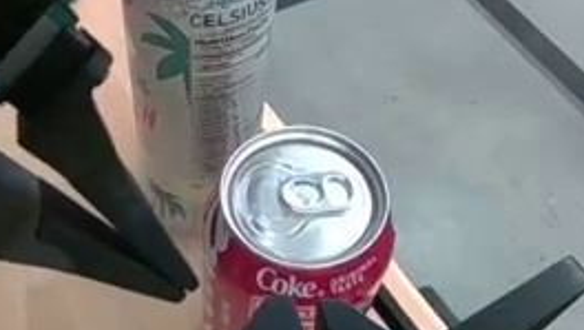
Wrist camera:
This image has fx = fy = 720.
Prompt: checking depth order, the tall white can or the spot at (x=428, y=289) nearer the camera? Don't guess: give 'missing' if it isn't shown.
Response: the tall white can

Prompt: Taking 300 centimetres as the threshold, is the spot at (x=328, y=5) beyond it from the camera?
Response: no

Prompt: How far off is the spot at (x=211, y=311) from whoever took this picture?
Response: 26.9 centimetres

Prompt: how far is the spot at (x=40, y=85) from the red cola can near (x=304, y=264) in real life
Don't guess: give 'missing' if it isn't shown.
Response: 9.2 centimetres

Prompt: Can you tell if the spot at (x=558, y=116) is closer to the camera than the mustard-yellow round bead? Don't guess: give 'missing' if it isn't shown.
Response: missing

